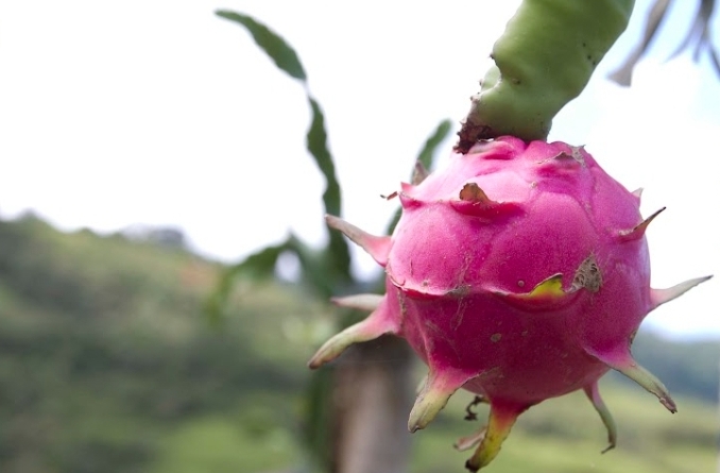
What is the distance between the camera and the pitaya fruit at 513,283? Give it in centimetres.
about 38.0 centimeters
